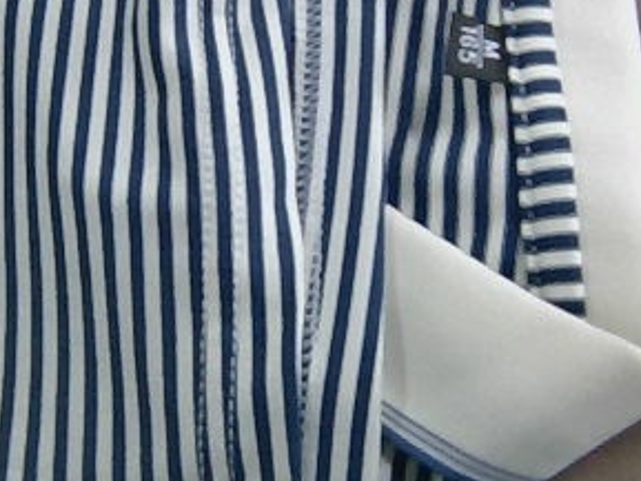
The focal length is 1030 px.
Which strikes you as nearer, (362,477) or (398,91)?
(362,477)

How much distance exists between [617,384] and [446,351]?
0.033m

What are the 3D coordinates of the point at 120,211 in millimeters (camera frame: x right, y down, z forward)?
(-43, -6, 218)

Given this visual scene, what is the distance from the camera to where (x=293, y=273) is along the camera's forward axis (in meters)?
0.213

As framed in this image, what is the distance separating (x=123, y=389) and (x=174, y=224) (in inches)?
1.42

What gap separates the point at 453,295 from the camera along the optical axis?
210mm

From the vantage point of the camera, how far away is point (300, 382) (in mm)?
208

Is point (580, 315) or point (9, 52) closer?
point (580, 315)

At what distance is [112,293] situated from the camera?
21.5cm

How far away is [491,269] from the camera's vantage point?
216 mm

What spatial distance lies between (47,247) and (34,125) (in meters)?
0.029

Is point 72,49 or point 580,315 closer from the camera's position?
point 580,315

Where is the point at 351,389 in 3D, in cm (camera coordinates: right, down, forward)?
(0.6, 3.0, 20.7)

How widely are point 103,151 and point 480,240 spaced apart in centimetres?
8.3

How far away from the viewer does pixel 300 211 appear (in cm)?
21.8

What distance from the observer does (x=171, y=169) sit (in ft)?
0.721

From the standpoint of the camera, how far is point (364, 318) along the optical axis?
21.0 cm

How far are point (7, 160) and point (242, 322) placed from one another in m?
0.067

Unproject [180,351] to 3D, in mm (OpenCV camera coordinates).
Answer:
(-29, 23, 211)

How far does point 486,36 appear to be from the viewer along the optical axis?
9.08 inches
